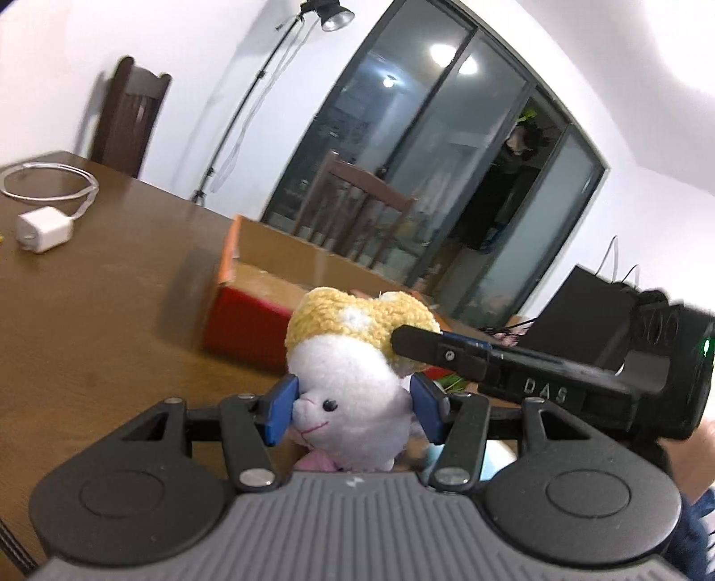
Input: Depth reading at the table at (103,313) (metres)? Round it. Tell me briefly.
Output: I'd estimate 0.24 metres.
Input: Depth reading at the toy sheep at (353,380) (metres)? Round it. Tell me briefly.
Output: I'd estimate 0.14 metres.
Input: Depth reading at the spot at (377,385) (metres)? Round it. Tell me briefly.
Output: I'd estimate 0.14 metres.
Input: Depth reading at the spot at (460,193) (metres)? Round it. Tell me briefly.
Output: I'd estimate 2.21 metres.
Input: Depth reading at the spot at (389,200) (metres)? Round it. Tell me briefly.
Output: I'd estimate 1.30 metres.
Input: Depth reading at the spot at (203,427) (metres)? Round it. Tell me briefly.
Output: I'd estimate 0.09 metres.
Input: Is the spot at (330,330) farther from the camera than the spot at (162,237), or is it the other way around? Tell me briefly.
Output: The spot at (162,237) is more distant.
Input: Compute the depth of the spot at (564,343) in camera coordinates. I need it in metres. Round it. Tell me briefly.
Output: The spot at (564,343) sits about 0.68 metres away.
